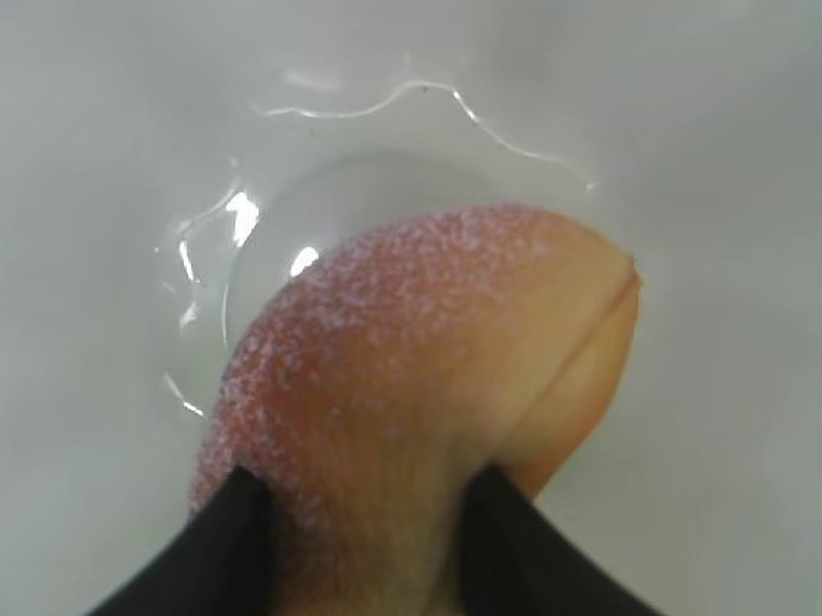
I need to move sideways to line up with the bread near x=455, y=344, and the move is 1.3 centimetres to the right.
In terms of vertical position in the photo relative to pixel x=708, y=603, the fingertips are further up.
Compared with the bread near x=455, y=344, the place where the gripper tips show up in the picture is lower.
